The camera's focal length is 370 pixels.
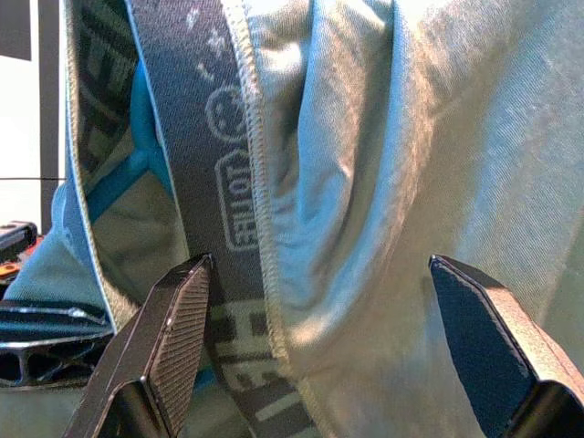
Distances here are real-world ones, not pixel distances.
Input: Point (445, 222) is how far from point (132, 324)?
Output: 9 cm.
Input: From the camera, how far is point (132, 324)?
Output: 8 cm.
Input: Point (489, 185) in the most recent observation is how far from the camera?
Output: 11 cm.
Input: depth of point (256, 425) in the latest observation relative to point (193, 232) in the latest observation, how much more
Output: 3 cm.
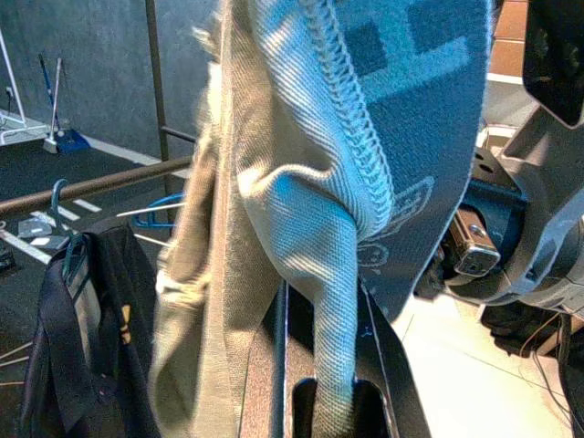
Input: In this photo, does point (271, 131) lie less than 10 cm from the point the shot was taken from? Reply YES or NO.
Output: YES.
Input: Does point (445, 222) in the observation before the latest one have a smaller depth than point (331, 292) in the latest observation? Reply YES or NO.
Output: NO.
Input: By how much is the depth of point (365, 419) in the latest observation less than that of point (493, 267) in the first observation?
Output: 5 cm.
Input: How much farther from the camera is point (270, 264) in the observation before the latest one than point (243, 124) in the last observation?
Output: 4 cm.
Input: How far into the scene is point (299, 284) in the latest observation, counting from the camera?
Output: 7 cm.
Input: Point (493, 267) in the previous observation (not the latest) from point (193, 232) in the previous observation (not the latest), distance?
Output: 9 cm.
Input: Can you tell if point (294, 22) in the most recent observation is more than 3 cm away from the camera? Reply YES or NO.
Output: YES.
